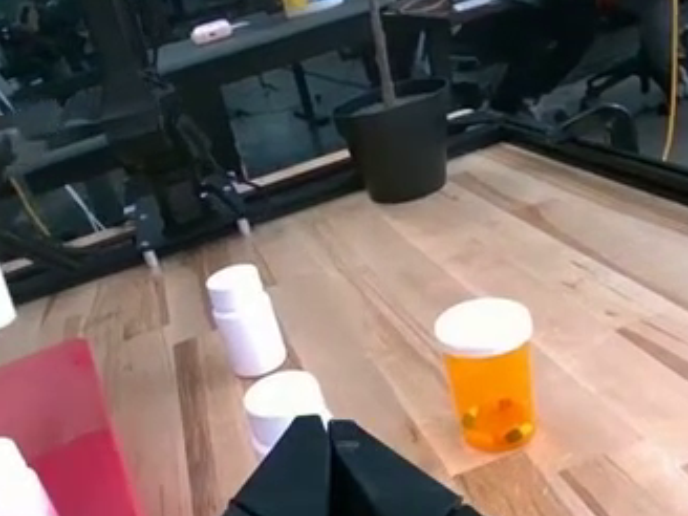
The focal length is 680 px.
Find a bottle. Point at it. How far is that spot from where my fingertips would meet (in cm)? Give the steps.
Where the fingertips would meet: pixel (338, 439), depth ~ 10.9 cm
Bottle: pixel (242, 303), depth ~ 45.0 cm
Forward = object depth - fingertip depth = 45.0 - 10.9 = 34.1 cm
Right of the fingertips ~ -3.1 cm
Down from the fingertips ~ -3.2 cm
Straight-line distance = sqrt(forward**2 + right**2 + down**2) = sqrt(34.1**2 + (-3.1)**2 + (-3.2)**2) = 34.4 cm
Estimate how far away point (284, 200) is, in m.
0.767
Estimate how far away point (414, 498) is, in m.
0.076
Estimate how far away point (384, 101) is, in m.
0.696
